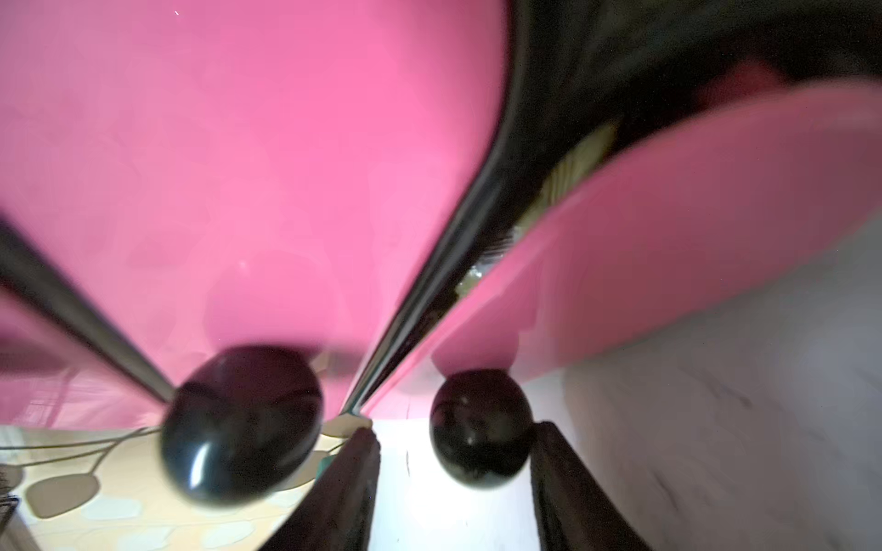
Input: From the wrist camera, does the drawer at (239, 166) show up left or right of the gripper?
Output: My answer: left.
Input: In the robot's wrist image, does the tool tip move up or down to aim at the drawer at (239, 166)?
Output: Go up.
